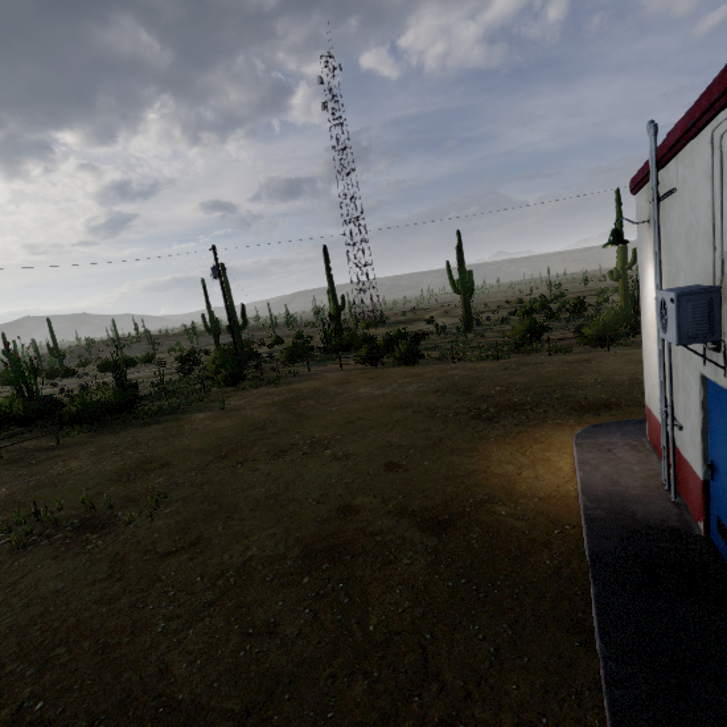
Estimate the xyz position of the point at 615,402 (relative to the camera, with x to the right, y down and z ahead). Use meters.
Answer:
(6.80, 1.07, 11.23)

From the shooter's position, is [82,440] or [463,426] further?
[82,440]

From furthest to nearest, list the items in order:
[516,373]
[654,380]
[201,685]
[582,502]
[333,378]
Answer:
[333,378] > [516,373] > [654,380] > [582,502] > [201,685]

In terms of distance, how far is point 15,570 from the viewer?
7.50m

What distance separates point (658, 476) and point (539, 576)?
3.44 m

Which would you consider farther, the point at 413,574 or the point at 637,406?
the point at 637,406

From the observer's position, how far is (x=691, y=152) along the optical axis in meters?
4.73

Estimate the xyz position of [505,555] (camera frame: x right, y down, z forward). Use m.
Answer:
(1.96, 2.66, 5.68)

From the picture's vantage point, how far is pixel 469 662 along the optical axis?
4042mm

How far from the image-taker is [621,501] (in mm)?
6411

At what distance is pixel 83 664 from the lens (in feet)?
16.1

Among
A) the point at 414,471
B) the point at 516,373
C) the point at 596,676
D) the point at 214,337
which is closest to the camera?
the point at 596,676

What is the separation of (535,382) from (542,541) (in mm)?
9779

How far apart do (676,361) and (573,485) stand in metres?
2.68

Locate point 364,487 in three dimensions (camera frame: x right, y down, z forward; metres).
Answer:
(0.02, 2.56, 8.60)

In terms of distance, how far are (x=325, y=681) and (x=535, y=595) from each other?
8.39 ft

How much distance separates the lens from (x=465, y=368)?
2096 centimetres

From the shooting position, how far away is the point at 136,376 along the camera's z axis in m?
44.1

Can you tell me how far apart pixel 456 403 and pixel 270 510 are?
24.4 ft

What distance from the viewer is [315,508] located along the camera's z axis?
805 cm

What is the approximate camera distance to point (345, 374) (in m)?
25.3

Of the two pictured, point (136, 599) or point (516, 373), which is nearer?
point (136, 599)

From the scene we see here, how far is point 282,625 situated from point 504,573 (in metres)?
2.87
